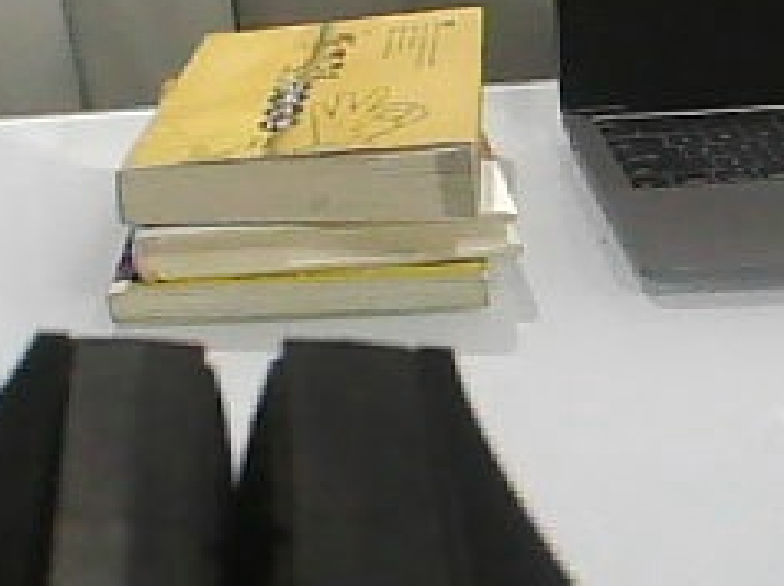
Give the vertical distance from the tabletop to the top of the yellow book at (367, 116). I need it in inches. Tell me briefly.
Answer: Its top is 2.8 in up.
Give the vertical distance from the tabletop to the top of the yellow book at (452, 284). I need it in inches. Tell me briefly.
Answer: Its top is 0.7 in up.
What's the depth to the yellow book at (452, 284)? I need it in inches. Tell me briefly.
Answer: The camera is 25.5 in from the yellow book at (452, 284).
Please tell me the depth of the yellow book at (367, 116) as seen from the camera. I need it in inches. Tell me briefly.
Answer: It's 26.9 in away.
